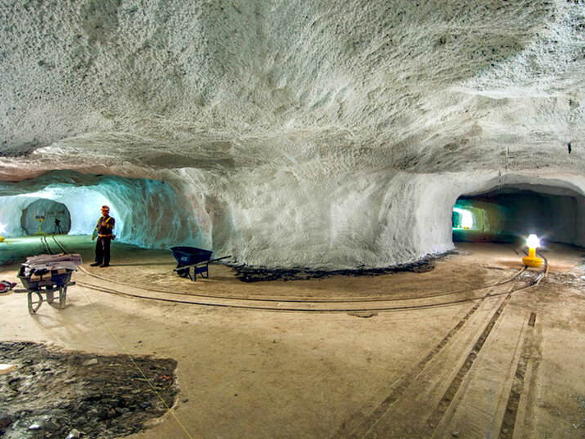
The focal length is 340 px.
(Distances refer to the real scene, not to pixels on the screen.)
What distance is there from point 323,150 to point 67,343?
5.21m

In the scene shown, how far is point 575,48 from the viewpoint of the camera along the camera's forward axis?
9.14 feet

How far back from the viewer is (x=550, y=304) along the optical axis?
512 cm

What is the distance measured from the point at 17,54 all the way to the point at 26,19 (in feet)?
1.20

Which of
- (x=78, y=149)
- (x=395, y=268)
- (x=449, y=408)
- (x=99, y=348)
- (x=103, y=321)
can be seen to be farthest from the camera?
(x=395, y=268)

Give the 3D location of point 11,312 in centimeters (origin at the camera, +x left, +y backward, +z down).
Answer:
(387, -472, 128)

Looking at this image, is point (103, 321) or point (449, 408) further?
point (103, 321)

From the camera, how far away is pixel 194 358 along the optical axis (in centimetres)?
333

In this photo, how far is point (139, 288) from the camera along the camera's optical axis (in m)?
6.27

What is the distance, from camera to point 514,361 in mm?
3195

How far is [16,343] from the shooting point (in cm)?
368

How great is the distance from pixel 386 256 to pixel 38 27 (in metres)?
7.96

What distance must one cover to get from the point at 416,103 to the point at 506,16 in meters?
2.05

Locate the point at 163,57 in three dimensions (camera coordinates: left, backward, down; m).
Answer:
(1.12, -2.94, -1.41)

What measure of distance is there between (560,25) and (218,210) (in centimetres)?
855

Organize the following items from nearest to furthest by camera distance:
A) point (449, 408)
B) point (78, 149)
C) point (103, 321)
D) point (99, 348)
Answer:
1. point (449, 408)
2. point (99, 348)
3. point (103, 321)
4. point (78, 149)

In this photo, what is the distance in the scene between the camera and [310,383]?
283 centimetres

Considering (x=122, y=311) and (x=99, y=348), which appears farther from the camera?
(x=122, y=311)

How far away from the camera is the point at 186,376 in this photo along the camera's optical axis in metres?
2.97

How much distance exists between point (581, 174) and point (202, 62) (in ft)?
30.6

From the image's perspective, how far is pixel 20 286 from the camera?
254 inches

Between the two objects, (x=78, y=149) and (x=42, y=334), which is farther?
(x=78, y=149)

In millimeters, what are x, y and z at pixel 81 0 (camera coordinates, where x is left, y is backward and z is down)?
(1396, -2262, -1452)
